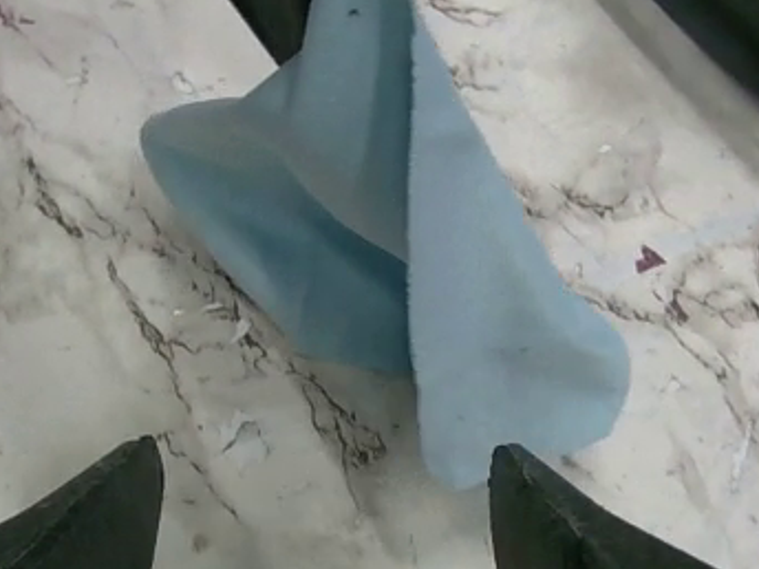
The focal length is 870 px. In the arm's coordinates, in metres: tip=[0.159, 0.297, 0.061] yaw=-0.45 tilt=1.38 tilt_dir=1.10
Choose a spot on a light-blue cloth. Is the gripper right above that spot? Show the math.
Light-blue cloth: pixel (343, 188)
Going straight down, the gripper lands at: (306, 551)
Error right in the picture: about 0.002 m
Error up in the picture: about 0.046 m
Picture right, in the arm's axes = (cos(yaw), sin(yaw)) = (cos(-0.45), sin(-0.45)) = (0.900, -0.435)
Picture up, in the arm's axes = (-sin(yaw), cos(yaw)) = (0.435, 0.900)
Move = error right * picture right + error up * picture up = 0.002 * (0.900, -0.435) + 0.046 * (0.435, 0.900) = (0.022, 0.041) m
Target = tip + move = (0.159, 0.297) + (0.022, 0.041) = (0.181, 0.338) m
Distance to move = sqrt(0.022^2 + 0.041^2) = 0.047 m
Lined up (within 0.02 m)? 0.047 >= 0.02, so no
